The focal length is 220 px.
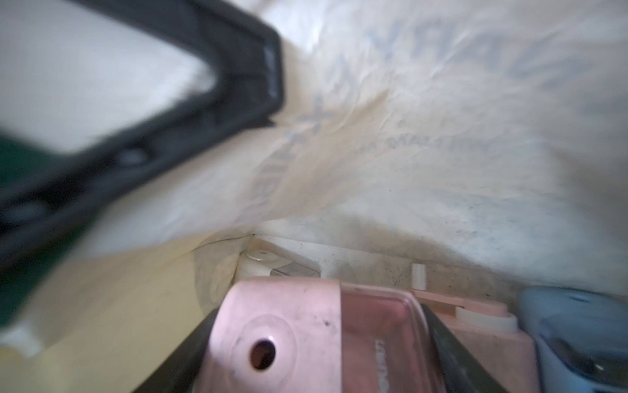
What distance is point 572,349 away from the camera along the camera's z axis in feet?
0.37

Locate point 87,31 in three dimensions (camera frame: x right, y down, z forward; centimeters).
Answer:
(-3.9, -2.7, 3.8)

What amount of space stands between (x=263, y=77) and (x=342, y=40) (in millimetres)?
19

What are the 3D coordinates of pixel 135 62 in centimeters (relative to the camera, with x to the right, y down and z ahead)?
(-3.3, -2.3, 4.1)

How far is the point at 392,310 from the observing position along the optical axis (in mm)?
71

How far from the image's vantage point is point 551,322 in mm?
128

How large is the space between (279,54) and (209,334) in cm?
7.3

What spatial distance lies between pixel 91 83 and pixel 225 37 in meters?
0.03

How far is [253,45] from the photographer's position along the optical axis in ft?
0.15

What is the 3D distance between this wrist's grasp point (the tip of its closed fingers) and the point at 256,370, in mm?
40

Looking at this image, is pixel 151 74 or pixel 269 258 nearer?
pixel 151 74

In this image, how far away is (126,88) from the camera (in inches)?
1.62

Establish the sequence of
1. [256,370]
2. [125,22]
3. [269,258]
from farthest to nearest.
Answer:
[269,258], [256,370], [125,22]

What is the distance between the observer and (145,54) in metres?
0.04

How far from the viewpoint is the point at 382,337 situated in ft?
0.22

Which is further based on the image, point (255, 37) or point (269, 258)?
point (269, 258)

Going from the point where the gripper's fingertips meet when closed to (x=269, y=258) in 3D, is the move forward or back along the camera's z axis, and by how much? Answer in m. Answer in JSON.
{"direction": "forward", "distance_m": 0.118}

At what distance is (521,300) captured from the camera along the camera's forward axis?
14.8 centimetres

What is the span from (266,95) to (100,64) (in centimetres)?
3.0

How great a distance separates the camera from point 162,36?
0.04 m

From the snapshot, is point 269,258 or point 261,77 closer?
point 261,77

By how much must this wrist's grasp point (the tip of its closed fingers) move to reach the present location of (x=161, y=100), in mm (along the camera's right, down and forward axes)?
(-30, -68, -52)

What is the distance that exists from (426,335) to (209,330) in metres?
0.07

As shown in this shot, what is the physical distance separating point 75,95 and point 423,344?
9.9 centimetres

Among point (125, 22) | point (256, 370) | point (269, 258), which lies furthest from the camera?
point (269, 258)

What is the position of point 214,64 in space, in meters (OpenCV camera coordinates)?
(-0.020, -0.024, 0.044)
